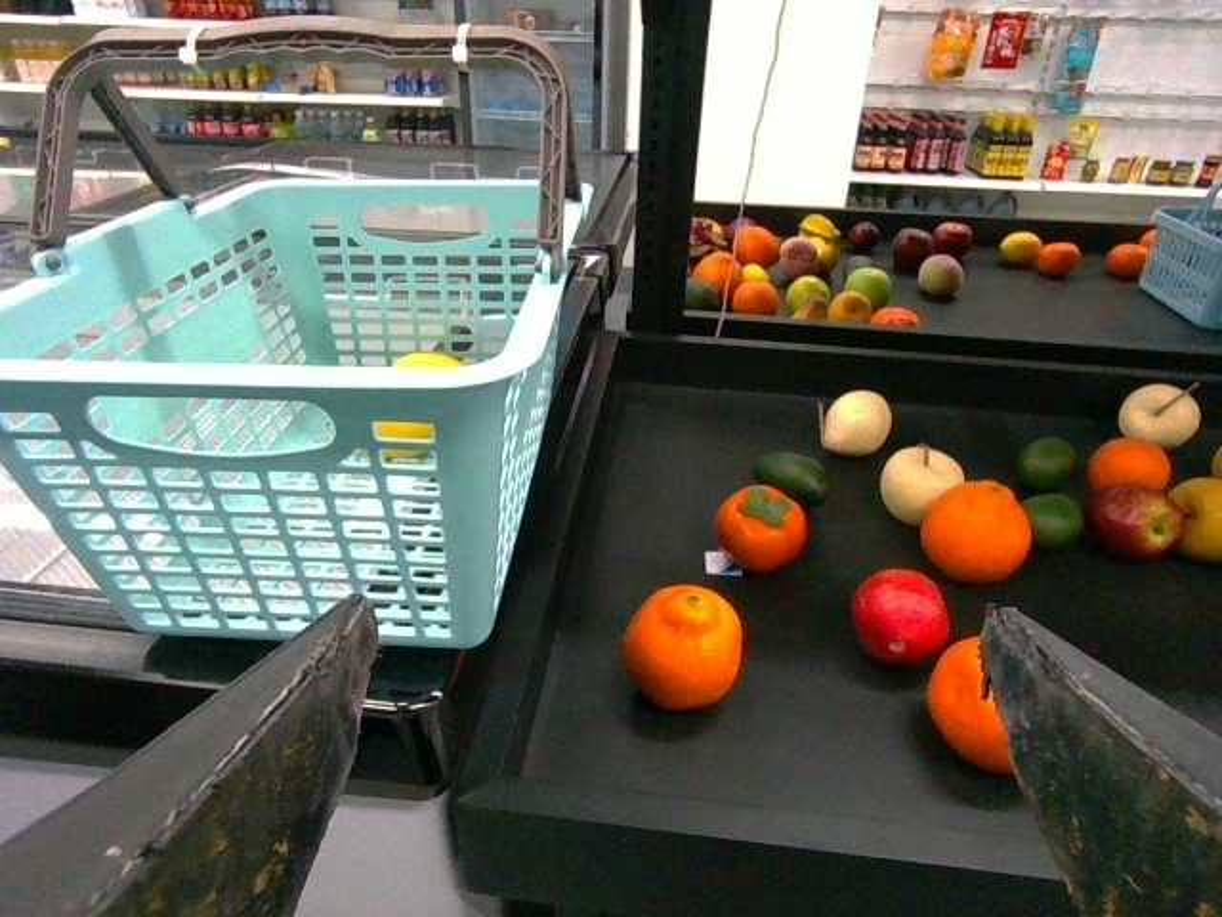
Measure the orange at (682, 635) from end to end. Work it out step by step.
Real size: about 8.9 cm
Edge pixels: (682, 583), (682, 709)
Size in pixels = 709 - 583 = 126 px
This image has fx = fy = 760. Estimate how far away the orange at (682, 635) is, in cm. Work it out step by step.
Distance = focal length * real size / size in pixels = 760 * 8.9 / 126 = 53.7 cm
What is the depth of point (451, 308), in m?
0.629
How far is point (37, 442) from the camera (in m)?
0.316
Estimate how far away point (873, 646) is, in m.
0.600
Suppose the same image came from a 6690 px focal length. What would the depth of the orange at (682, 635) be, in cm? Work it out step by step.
Distance = focal length * real size / size in pixels = 6690 * 8.9 / 126 = 472.5 cm
